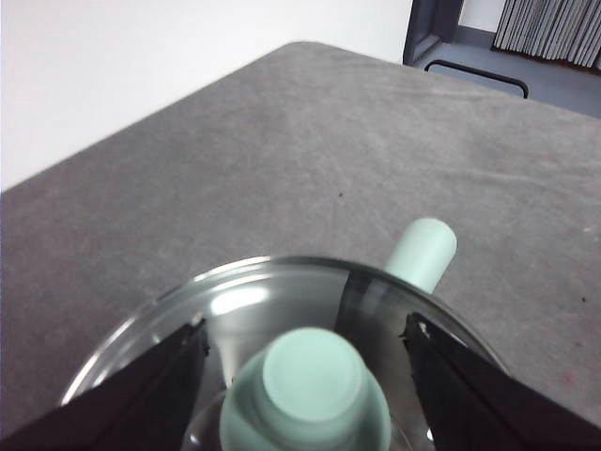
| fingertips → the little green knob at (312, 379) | 0.017 m |
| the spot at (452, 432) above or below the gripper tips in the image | below |
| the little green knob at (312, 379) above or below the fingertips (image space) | below |
